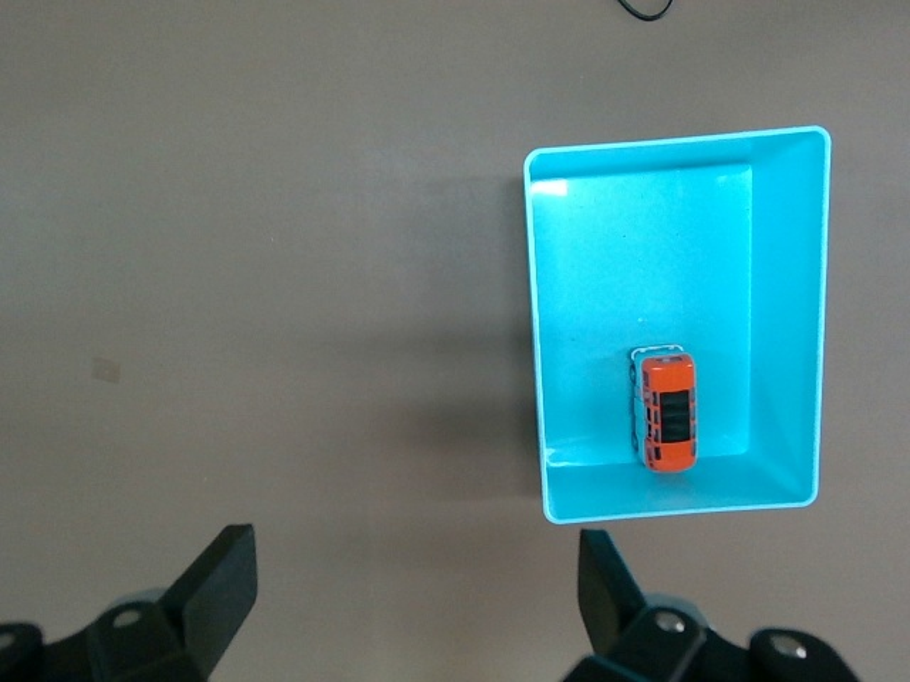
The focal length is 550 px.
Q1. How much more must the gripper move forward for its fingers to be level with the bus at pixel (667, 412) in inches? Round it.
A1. 14 in.

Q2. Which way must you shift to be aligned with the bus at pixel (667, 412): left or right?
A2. Right.

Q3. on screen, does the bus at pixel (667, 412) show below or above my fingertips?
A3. Above.

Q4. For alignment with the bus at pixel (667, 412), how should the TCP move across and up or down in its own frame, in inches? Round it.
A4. Right by 8 in, down by 2 in.

